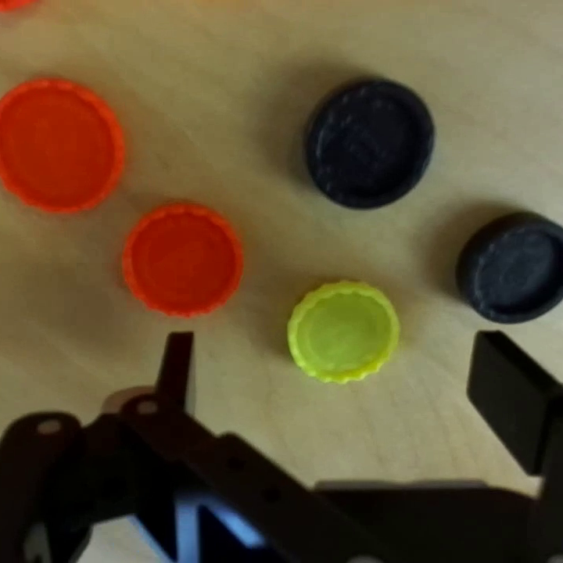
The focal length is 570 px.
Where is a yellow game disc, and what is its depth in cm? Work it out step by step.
Location: (342, 321)
Edge pixels: (289, 341), (398, 322)
Size in pixels = √((398 − 289)² + (341 − 322)²) = 111 px
Physical size ≈ 3.1 cm
Depth = focal length × physical size ÷ size in pixels = 570 × 3.1 ÷ 111 = 15.9 cm
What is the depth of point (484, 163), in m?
0.15
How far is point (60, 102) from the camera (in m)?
0.13
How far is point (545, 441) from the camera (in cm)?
12.7
